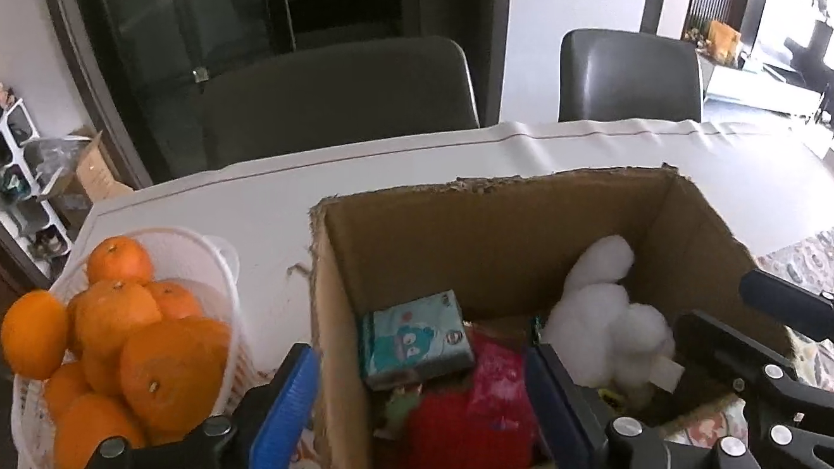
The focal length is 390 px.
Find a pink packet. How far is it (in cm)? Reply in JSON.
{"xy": [499, 378], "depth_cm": 21.8}
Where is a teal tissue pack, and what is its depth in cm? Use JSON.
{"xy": [417, 347], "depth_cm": 23.9}
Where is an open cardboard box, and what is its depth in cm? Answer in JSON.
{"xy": [490, 214], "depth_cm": 21.7}
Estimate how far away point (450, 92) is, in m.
0.481
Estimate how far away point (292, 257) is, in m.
0.370
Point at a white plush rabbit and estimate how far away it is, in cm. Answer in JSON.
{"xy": [610, 321], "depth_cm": 21.1}
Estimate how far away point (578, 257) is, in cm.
26.5
